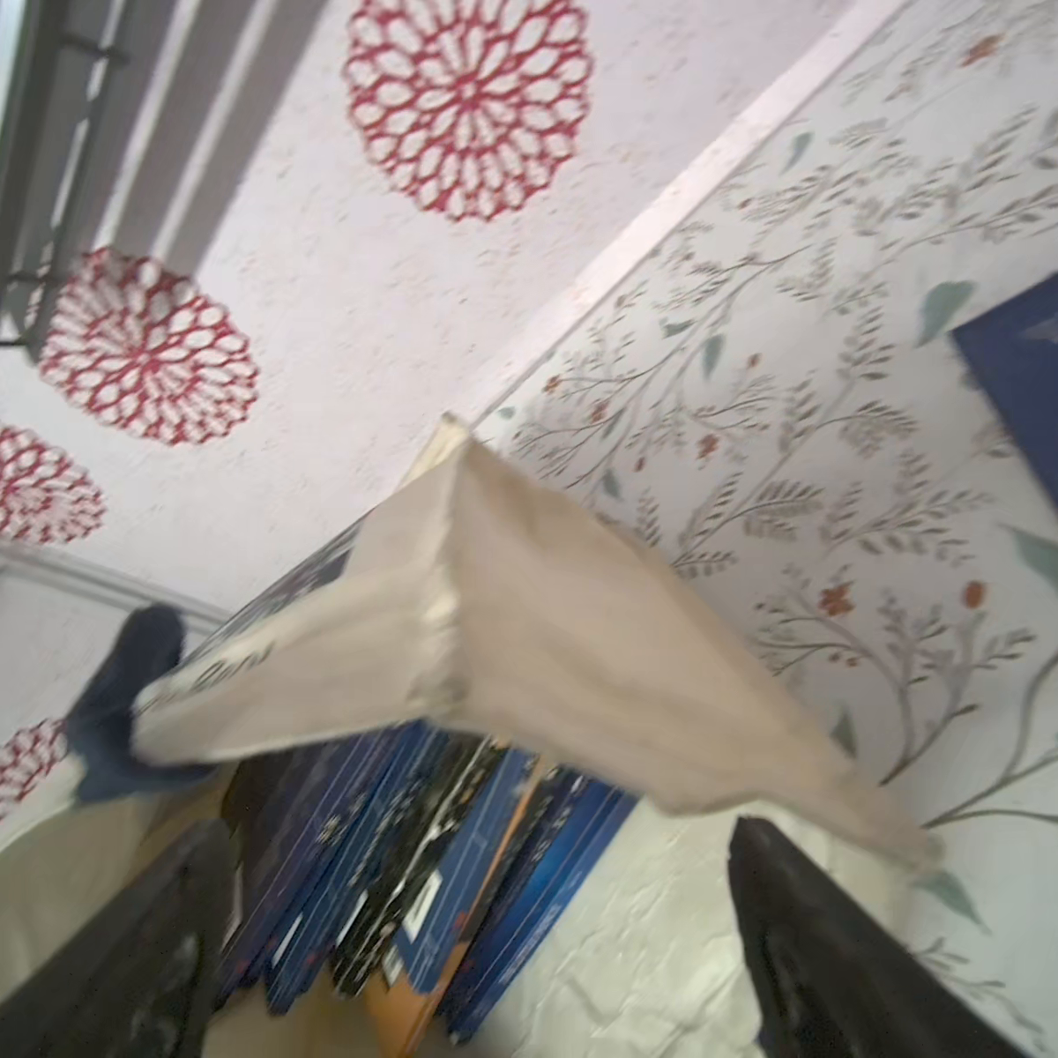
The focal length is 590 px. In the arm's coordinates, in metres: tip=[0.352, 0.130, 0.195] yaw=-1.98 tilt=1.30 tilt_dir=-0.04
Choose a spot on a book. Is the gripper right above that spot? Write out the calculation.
Book: at (423, 871)
Where the gripper would land: (952, 935)
Error right in the picture ≈ -0.191 m
Error up in the picture ≈ 0.031 m
Picture right, in the arm's axes = (cos(yaw), sin(yaw)) = (cos(-1.98), sin(-1.98)) = (-0.398, -0.917)
Picture up, in the arm's axes = (-sin(yaw), cos(yaw)) = (0.917, -0.398)
Move = error right * picture right + error up * picture up = -0.191 * (-0.398, -0.917) + 0.031 * (0.917, -0.398) = (0.104, 0.163) m
Target = tip + move = (0.352, 0.130) + (0.104, 0.163) = (0.456, 0.293) m
Distance to move = sqrt(0.104^2 + 0.163^2) = 0.193 m
Lined up (within 0.02 m)? 0.193 >= 0.02, so no
